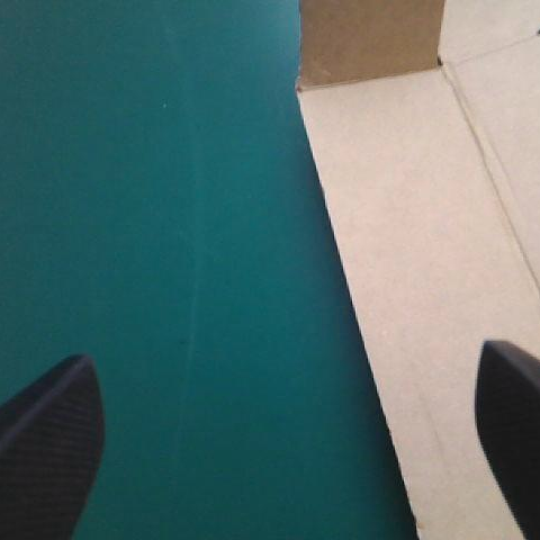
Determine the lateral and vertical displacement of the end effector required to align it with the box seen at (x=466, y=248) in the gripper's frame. 10.8 centimetres to the right; 4.6 centimetres down
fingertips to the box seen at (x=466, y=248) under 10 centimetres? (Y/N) N
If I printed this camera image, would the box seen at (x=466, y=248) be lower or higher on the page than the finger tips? higher
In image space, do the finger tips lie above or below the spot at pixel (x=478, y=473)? above
